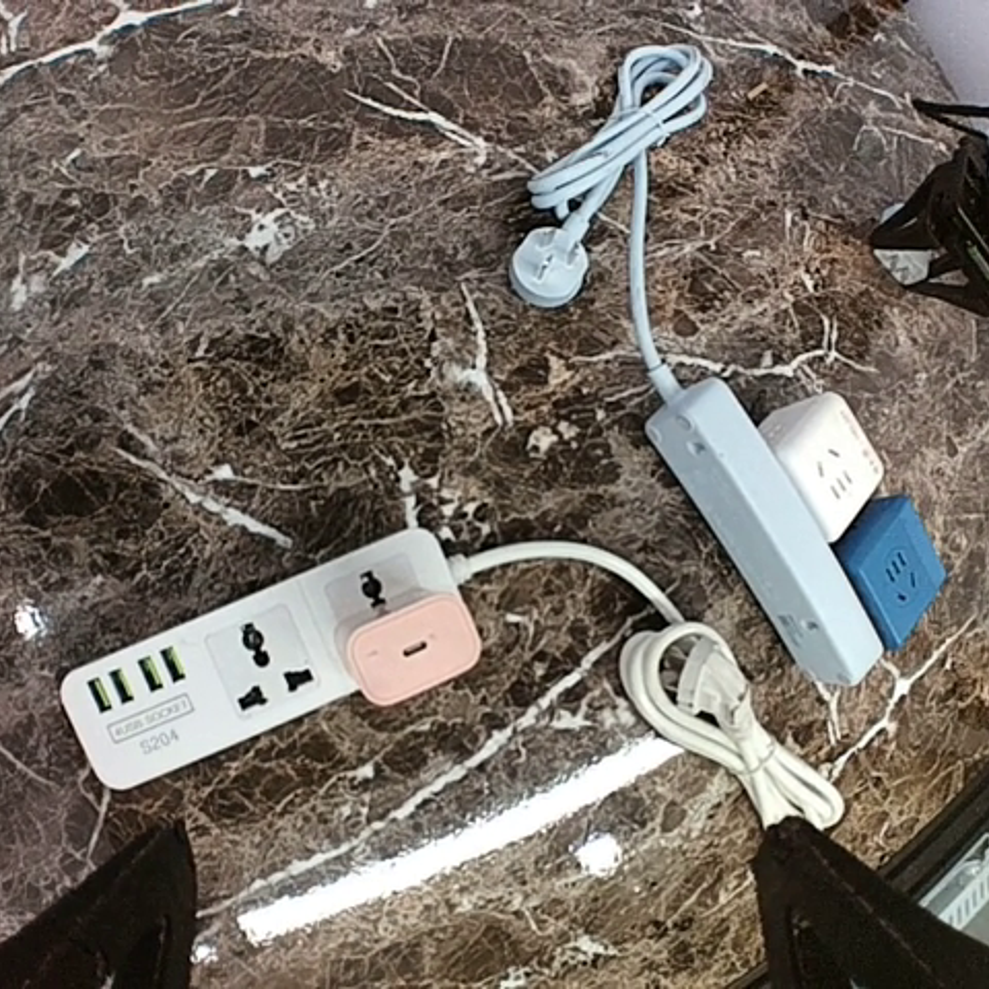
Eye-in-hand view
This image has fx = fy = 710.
Query: The pale blue power strip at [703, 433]'s position minus the fingertip position, in camera axes x right, y down, z forward, units of inches: what is it?
Result: (4.0, -3.2, 8.1)
Query: Tell me where the plug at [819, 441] is, measured from the fingertips: x, y, z in inches, camera axes x right, y down, z forward.
Result: (6.5, -3.2, 8.6)
Query: In inches, how far is the blue cube socket from the fingertips along x, y and z, given camera axes x right, y down, z forward? Positive values mean it lies in that axis's positive direction from the fingertips.
Result: (8.2, -1.0, 8.7)
